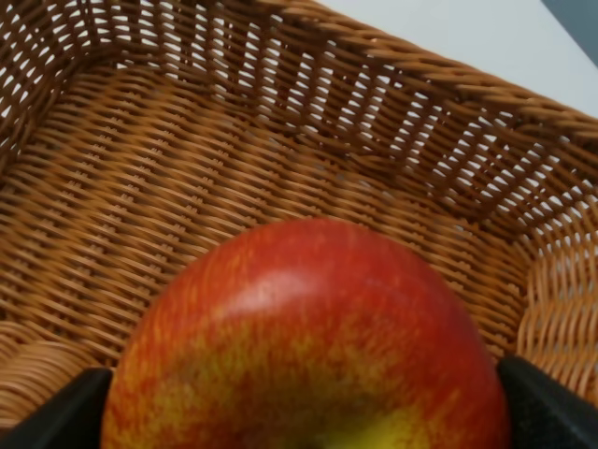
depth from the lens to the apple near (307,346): 88 mm.
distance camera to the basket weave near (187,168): 255 mm.
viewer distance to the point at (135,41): 262 mm.
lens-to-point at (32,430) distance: 89 mm.
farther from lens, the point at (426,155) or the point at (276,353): The point at (426,155).
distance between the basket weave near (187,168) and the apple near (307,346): 180 mm.
